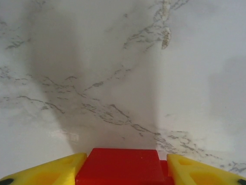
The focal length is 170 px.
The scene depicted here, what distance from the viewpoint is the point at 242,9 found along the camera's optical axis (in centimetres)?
8.7

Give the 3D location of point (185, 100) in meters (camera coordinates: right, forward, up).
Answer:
(0.035, 0.094, -0.004)

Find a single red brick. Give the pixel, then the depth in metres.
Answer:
(121, 169), 0.077 metres

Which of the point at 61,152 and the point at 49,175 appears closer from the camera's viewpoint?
the point at 49,175

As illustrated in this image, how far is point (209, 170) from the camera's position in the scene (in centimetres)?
7.0

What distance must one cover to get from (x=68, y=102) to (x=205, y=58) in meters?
0.082

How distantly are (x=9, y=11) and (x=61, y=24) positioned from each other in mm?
33

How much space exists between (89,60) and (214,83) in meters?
0.071

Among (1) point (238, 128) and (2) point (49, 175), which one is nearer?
(2) point (49, 175)

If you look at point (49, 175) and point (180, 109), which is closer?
point (49, 175)

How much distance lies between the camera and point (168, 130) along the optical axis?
0.317ft

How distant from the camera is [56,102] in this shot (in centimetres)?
10.3

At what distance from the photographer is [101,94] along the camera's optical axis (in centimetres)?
9.9

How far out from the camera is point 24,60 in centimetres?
10.3

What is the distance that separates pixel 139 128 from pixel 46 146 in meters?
0.060

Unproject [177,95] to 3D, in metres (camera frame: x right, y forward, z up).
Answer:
(0.030, 0.094, -0.001)

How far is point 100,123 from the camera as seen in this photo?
0.331 feet

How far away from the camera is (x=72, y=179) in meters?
0.069
